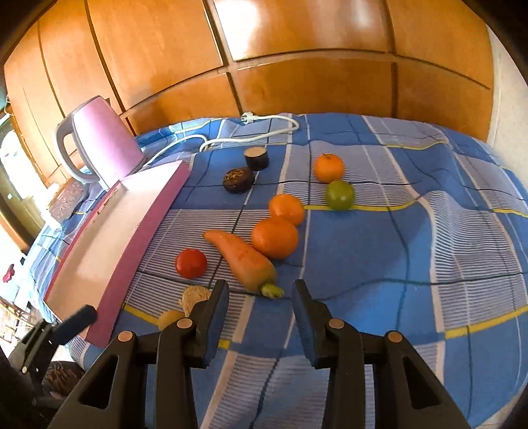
With the green fruit at (x=340, y=195) as the reference, the carrot lies to the left in the picture.
The green fruit at (x=340, y=195) is the target; the vertical direction the carrot needs to travel in the image is up.
